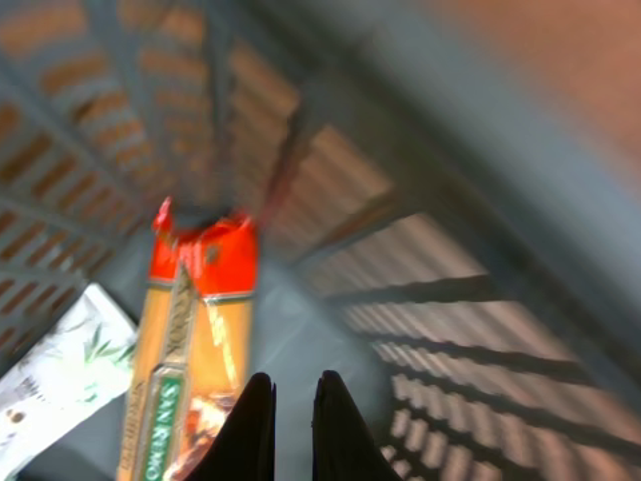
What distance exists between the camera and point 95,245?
0.260 m

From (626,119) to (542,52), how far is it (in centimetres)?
9.9

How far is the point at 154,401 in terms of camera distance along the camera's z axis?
262mm

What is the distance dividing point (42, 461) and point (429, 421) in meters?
0.264

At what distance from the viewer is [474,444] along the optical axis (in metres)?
0.220

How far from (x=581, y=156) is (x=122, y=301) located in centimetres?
41.0

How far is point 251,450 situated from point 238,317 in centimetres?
22.6

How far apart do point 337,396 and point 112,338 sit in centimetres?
24.5

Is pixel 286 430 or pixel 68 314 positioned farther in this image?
pixel 286 430

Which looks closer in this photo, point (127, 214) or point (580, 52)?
point (127, 214)

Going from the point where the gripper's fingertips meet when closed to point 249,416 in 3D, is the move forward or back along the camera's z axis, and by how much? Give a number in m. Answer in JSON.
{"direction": "back", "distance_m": 0.025}

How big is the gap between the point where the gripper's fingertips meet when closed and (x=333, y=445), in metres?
0.027

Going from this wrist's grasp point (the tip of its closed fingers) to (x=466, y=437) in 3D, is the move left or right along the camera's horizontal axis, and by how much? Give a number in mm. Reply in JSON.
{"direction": "right", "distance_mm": 83}

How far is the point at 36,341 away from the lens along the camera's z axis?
28.3cm

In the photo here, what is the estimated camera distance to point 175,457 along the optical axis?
260 mm

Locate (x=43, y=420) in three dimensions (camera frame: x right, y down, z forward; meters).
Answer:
(-0.178, 0.115, 0.263)

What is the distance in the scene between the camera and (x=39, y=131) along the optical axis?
0.516 feet

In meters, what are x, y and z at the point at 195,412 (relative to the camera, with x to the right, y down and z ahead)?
(-0.079, 0.108, 0.266)

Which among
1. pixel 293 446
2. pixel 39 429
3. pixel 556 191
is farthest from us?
pixel 556 191

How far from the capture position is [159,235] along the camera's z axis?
0.956 feet

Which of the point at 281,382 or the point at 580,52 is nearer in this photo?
the point at 281,382

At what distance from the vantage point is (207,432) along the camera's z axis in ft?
0.879

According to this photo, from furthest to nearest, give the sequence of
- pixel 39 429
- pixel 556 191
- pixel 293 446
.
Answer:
pixel 556 191, pixel 293 446, pixel 39 429

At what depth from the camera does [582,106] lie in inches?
16.25

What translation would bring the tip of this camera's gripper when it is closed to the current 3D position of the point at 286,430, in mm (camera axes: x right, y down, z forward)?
(-17, 106, 222)

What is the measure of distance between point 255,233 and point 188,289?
60mm

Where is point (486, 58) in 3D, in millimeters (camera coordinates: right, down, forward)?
(150, -166, 404)
